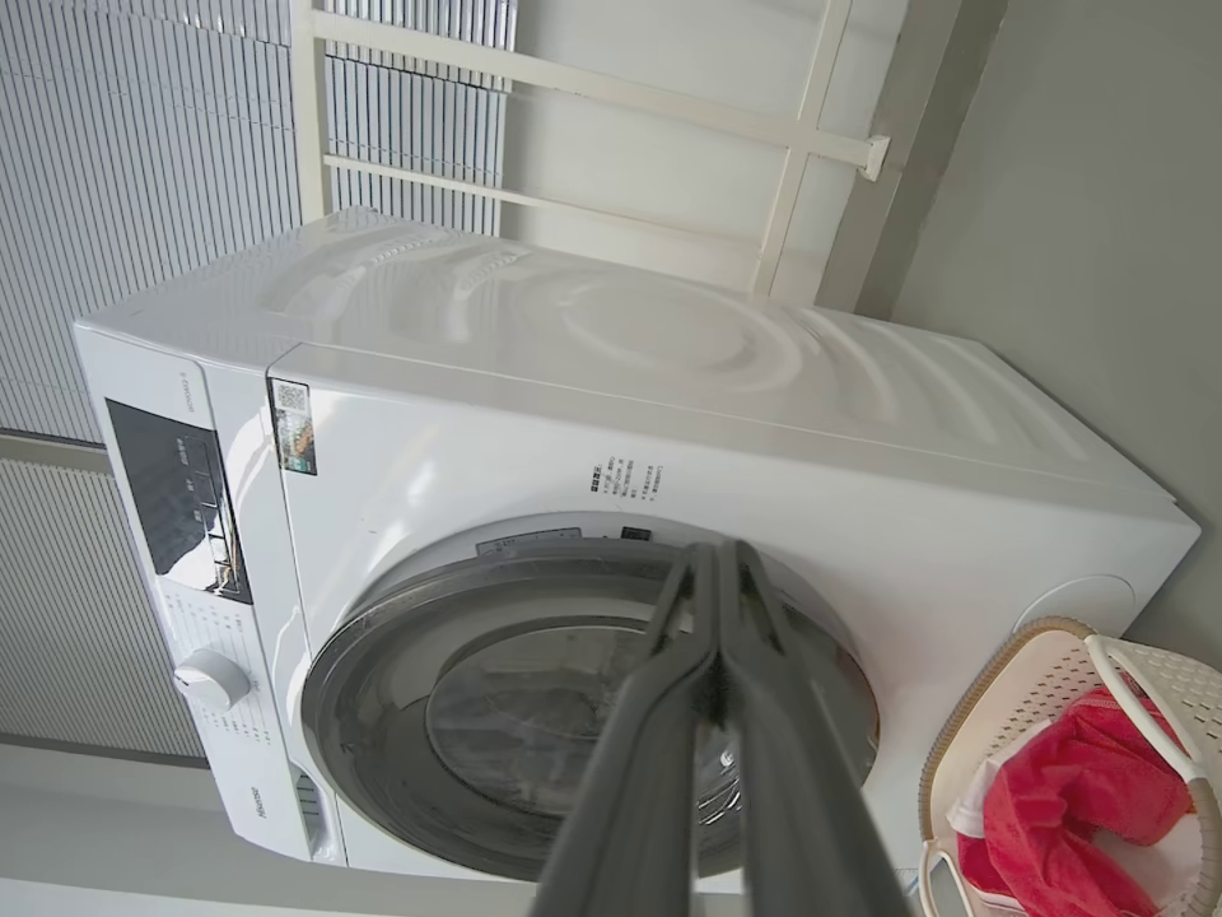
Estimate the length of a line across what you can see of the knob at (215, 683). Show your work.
Actual size ≈ 5.4 cm
Edge pixels: (188, 656), (236, 704)
Size in pixels = √((236 − 188)² + (704 − 656)²) = 68 px
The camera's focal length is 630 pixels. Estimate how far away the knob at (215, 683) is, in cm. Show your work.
Distance from the camera = focal length × actual size ÷ size in pixels = 630 × 5.4 ÷ 68 = 50.0 cm
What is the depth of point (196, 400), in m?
0.390
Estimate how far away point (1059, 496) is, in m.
0.447
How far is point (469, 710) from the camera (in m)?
0.507
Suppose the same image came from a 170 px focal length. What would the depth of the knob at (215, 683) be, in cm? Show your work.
Distance from the camera = focal length × actual size ÷ size in pixels = 170 × 5.4 ÷ 68 = 13.5 cm
